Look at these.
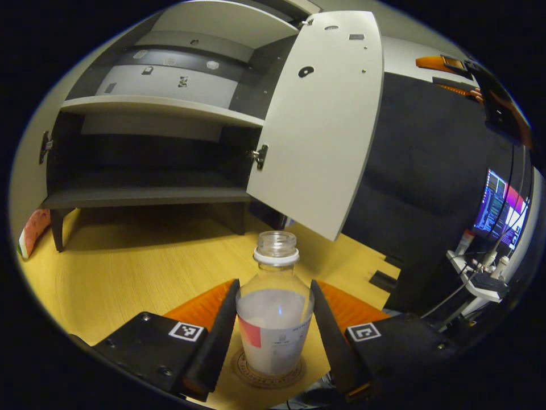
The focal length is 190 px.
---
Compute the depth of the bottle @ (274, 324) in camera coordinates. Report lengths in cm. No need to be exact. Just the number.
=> 9
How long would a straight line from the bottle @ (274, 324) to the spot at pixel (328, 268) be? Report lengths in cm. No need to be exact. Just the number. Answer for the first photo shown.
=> 30
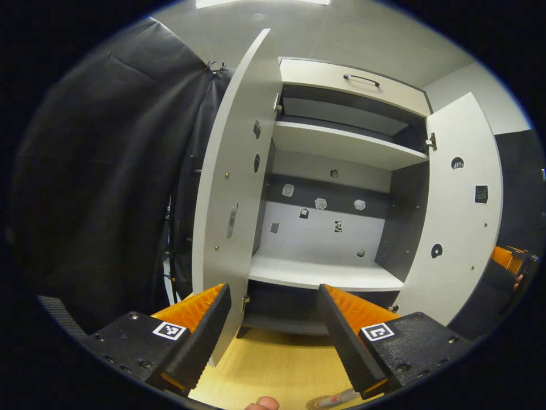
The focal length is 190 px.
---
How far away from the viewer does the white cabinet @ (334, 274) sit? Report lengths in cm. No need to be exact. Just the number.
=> 50
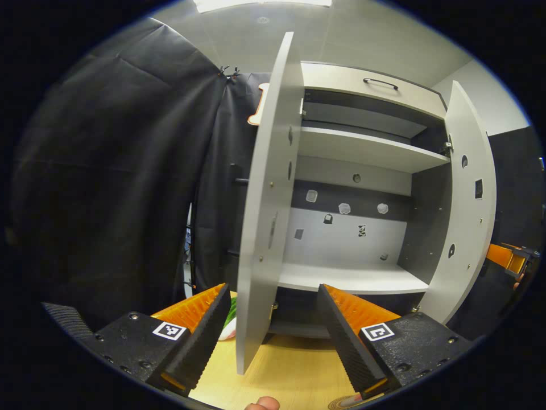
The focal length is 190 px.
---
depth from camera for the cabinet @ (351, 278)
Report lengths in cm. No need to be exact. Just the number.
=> 48
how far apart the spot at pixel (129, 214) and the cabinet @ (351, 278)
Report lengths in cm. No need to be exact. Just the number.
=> 74
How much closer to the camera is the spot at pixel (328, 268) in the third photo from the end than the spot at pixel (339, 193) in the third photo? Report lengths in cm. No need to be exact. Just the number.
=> 31
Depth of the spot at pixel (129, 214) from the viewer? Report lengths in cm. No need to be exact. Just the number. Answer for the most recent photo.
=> 45
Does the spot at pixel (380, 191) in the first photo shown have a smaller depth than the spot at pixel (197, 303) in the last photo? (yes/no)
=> No.
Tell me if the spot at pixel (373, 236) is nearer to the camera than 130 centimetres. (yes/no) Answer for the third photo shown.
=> Yes.
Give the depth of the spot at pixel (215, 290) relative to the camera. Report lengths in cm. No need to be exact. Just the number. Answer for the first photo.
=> 12
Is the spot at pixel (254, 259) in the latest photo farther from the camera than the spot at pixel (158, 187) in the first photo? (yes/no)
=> No.
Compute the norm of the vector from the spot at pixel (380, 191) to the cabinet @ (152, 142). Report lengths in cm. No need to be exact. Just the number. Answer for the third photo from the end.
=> 97
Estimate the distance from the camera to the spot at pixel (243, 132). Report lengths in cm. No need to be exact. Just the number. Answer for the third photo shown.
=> 81
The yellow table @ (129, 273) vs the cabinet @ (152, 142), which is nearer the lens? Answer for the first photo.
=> yellow table
